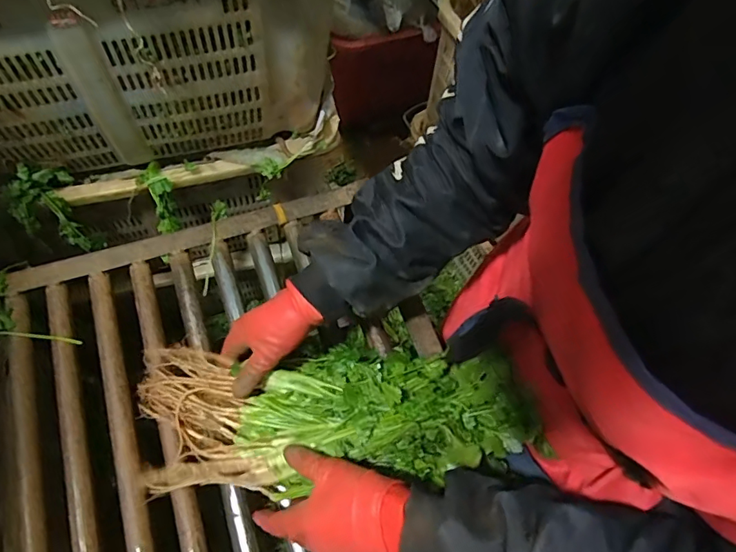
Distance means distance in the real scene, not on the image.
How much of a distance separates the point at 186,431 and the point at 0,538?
0.640 meters

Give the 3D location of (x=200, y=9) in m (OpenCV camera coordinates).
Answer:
(-0.185, -0.293, 0.524)

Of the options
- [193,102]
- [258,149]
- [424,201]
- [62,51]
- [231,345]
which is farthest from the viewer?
[258,149]

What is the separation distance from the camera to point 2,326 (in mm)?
502

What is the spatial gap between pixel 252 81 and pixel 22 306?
1.297 feet

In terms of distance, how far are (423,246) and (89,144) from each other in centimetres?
51.7

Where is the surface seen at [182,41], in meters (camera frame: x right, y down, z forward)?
(-0.216, -0.272, 0.550)

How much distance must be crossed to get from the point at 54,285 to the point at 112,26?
293 millimetres

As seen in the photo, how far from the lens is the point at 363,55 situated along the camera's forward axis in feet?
4.372

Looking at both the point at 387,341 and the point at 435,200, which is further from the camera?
the point at 387,341

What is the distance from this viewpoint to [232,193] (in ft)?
2.753

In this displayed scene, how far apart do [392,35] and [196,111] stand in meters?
0.858

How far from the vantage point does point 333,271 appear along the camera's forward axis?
0.416m

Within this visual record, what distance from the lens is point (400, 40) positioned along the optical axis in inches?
52.94

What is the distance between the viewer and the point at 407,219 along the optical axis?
0.413 metres

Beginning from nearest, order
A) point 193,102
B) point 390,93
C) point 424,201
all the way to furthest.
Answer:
point 424,201 → point 193,102 → point 390,93

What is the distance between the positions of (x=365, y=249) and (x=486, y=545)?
0.228 meters

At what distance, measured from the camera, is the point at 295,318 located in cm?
42.8

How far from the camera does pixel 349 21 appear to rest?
1.265m

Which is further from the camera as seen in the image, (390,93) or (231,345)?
(390,93)

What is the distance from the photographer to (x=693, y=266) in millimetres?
184

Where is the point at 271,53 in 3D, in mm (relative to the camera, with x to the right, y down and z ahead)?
(-125, -285, 617)

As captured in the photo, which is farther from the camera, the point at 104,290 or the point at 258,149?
the point at 258,149
